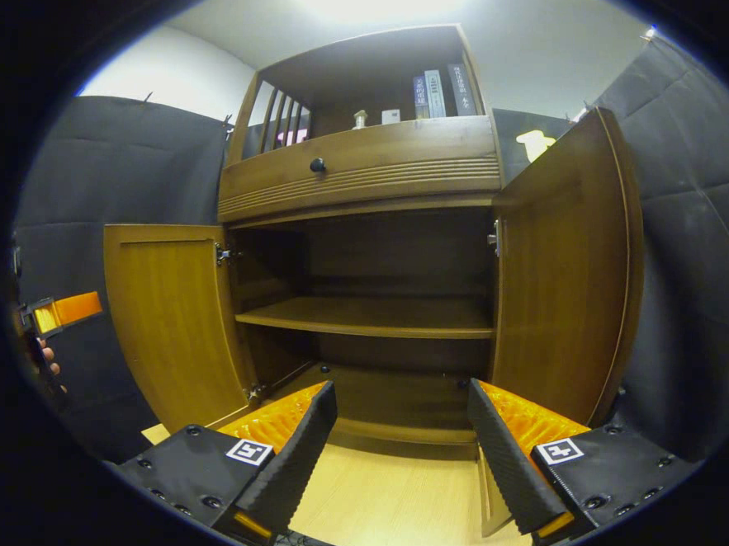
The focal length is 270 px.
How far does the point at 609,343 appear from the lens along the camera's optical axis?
82 mm

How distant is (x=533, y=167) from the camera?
0.165m

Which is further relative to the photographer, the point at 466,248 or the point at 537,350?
the point at 466,248

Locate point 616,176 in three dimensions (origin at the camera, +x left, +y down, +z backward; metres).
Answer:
(-0.109, -0.051, -0.069)

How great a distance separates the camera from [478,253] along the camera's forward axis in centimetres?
66.1

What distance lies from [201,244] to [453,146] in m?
0.510

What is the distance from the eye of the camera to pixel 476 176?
324mm

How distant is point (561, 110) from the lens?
774mm

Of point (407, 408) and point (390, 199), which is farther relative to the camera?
point (407, 408)

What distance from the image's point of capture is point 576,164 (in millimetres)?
101

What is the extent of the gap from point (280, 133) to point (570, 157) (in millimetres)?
814

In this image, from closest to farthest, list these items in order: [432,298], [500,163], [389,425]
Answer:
[500,163] < [389,425] < [432,298]

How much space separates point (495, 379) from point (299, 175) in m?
0.491

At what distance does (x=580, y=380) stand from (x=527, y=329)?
0.372ft

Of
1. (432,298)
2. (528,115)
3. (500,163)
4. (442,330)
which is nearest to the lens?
(500,163)

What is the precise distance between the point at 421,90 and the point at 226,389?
0.889 metres

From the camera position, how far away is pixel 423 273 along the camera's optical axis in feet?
2.364

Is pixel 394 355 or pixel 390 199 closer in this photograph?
pixel 390 199

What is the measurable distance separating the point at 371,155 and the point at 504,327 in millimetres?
346

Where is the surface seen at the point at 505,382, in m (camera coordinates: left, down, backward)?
(-0.179, 0.165, -0.284)

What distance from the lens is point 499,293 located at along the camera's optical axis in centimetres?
31.9

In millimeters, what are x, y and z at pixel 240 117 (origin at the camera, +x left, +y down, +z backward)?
(335, -442, -512)

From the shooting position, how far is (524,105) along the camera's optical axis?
33.78 inches
